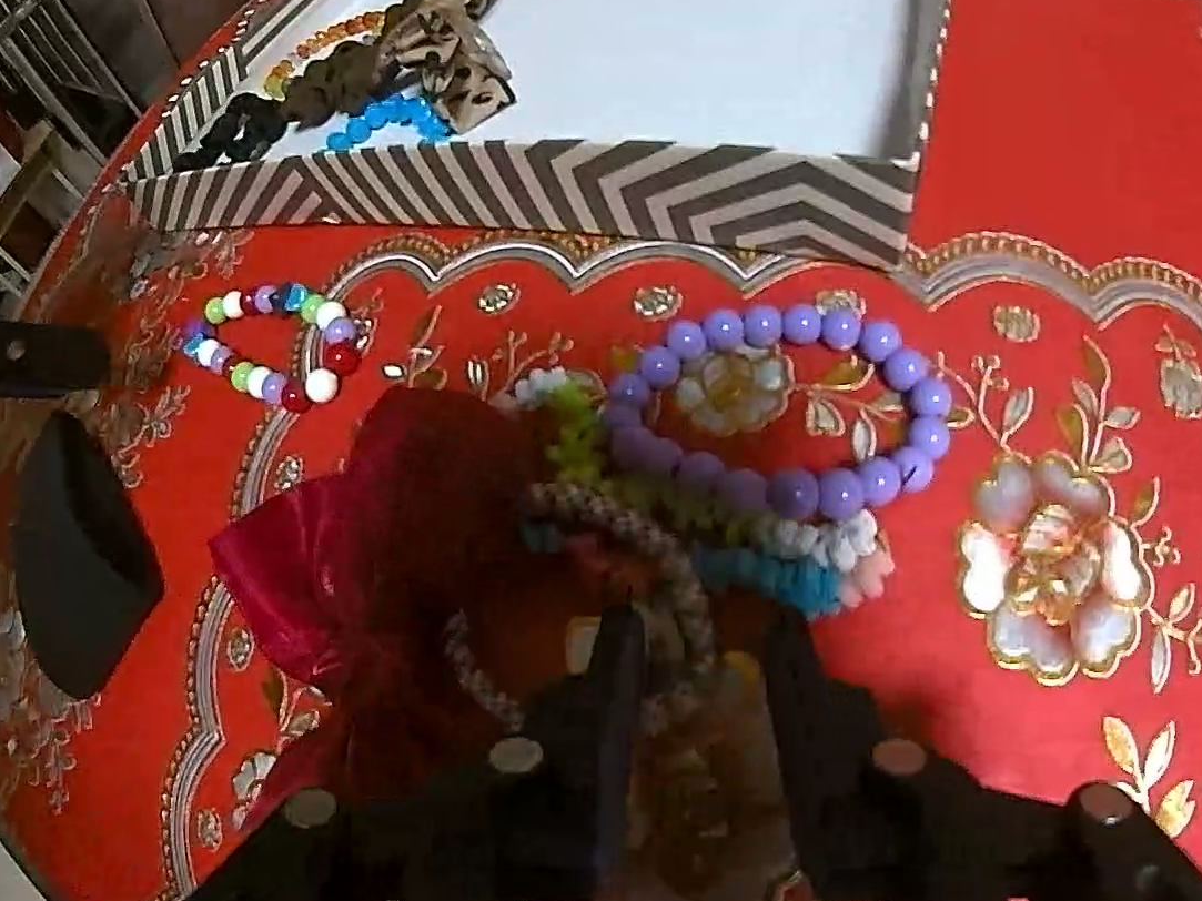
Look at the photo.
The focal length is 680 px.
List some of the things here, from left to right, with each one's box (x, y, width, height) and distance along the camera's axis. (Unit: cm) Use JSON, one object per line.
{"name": "multicolored bead bracelet", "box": [179, 283, 181, 130], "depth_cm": 18.9}
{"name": "dark red hair scrunchie", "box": [210, 389, 325, 435], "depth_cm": 12.4}
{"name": "multicolored bead bracelet", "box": [326, 93, 126, 59], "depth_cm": 21.6}
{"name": "purple bead bracelet", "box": [602, 304, 350, 218], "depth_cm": 12.6}

